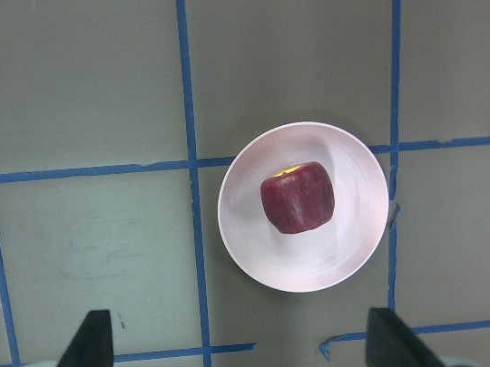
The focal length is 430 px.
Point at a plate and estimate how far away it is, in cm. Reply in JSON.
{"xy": [346, 246], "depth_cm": 51.3}
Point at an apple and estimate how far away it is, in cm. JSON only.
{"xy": [299, 196], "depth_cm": 42.4}
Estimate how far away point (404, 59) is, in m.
0.484
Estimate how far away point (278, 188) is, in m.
0.434
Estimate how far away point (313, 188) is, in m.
0.424
